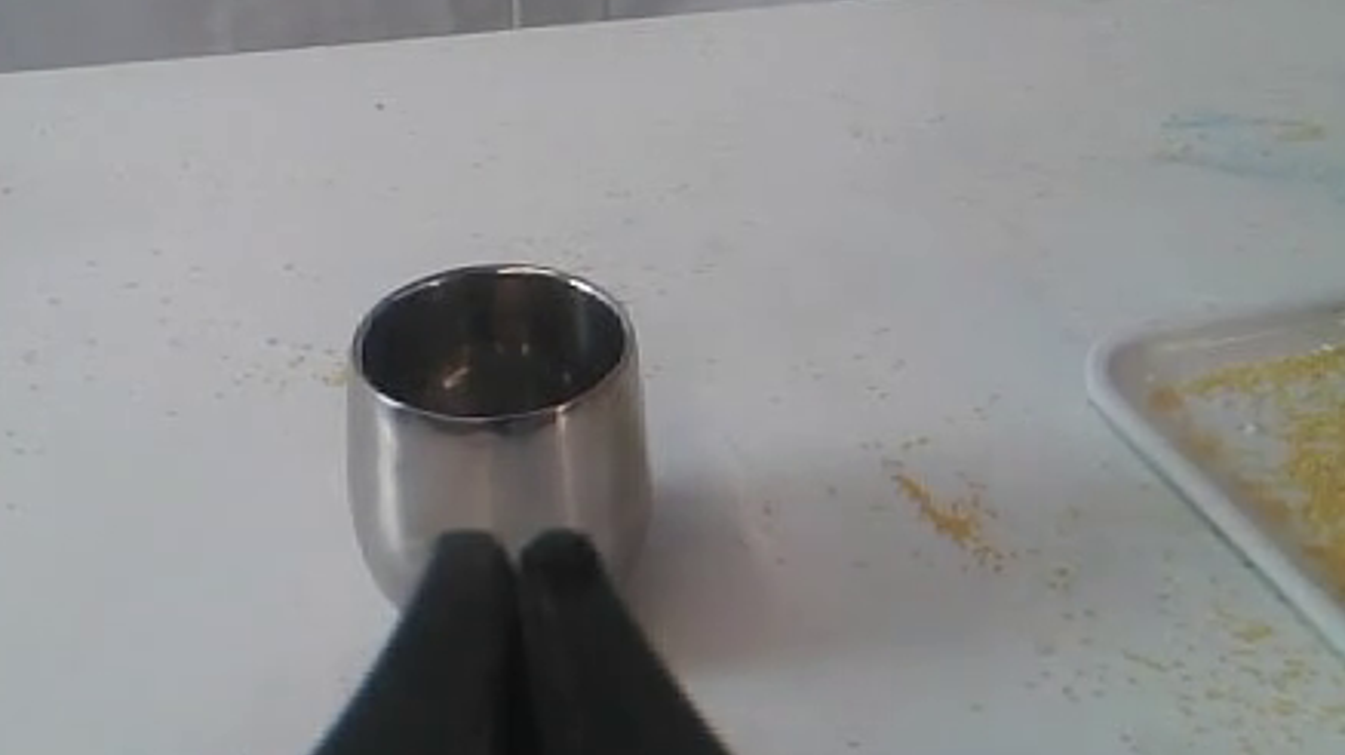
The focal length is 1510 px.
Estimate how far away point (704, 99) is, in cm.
64.3
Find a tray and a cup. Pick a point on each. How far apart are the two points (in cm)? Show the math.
Tray: pixel (1217, 397), depth ≈ 43.9 cm
Cup: pixel (492, 375), depth ≈ 38.6 cm
Gap in the image plane ≈ 20.9 cm
Depth gap = 43.9 - 38.6 = 5.3 cm
Total distance = √(gap in the image plane² + depth gap²) = √(20.9² + 5.3²) = 21.6 cm
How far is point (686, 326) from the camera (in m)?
0.491
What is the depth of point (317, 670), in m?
0.364
